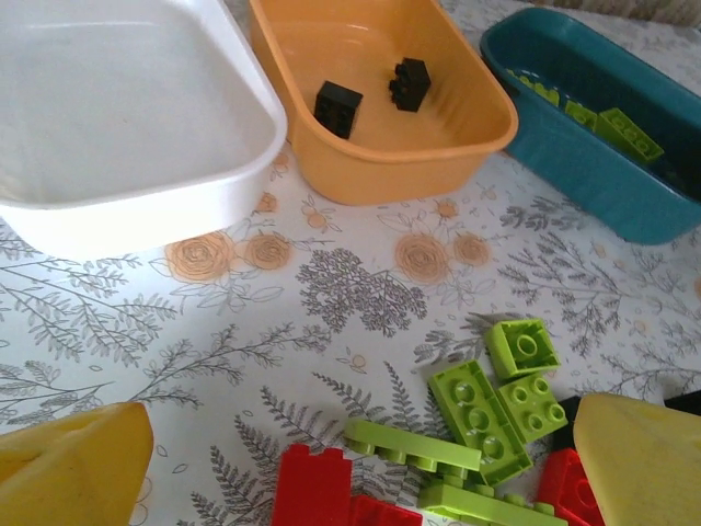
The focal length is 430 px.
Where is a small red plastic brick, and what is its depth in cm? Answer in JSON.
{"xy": [312, 495], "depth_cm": 18.0}
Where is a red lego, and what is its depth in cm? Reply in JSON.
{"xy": [565, 488], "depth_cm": 21.8}
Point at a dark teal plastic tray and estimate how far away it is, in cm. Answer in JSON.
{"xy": [648, 207], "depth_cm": 32.1}
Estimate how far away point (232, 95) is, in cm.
31.0
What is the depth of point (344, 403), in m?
0.235
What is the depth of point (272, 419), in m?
0.222
